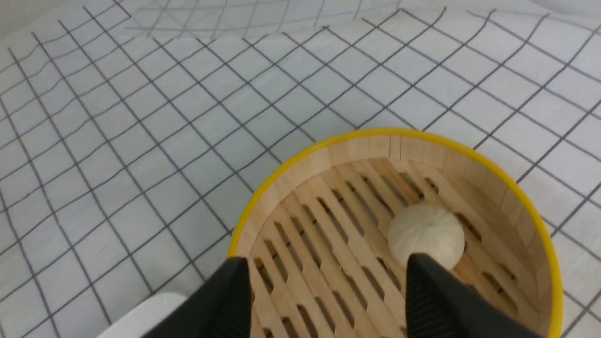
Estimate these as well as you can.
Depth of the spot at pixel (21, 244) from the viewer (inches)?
17 inches
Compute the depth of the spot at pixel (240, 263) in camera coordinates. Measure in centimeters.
11 centimeters
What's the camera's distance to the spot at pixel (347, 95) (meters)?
0.47 meters
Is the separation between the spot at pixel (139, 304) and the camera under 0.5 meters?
yes
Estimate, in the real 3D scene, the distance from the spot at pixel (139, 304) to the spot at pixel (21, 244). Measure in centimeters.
16 centimeters
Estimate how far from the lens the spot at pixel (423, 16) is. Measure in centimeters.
52 centimeters
